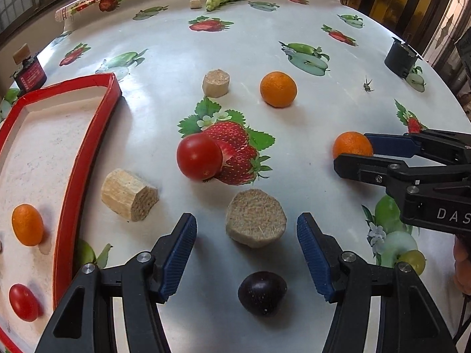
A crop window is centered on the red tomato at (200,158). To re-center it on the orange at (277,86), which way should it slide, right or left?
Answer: right
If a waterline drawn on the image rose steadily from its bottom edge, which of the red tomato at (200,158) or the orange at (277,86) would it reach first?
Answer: the red tomato
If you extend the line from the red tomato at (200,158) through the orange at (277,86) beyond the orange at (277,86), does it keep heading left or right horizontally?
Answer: right
